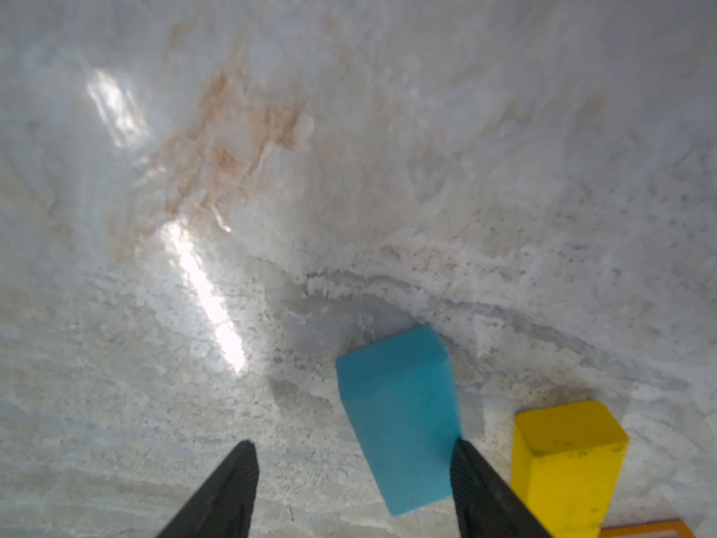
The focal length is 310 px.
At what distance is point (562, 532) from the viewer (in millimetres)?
118

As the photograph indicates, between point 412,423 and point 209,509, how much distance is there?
51 mm

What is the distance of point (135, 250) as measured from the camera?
76mm

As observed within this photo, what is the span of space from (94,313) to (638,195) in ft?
0.461

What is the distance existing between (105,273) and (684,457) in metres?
0.209

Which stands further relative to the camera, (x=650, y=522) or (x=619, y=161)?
(x=650, y=522)

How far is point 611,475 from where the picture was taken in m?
0.101

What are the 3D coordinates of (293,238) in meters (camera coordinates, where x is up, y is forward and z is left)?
(0.007, 0.076, 0.016)

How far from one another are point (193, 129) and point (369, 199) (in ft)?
0.129

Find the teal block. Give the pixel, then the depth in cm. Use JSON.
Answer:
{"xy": [399, 416], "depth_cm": 8.3}

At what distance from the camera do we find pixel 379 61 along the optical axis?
61 millimetres

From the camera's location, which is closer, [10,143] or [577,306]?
[10,143]

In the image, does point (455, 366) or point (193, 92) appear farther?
point (455, 366)

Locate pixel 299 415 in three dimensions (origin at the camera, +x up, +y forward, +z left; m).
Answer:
(-0.047, 0.106, 0.020)

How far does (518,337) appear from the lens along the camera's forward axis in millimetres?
93

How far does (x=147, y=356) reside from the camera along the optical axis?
9.2 cm

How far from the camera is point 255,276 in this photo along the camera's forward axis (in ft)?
0.265

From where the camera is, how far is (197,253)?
3.05 inches
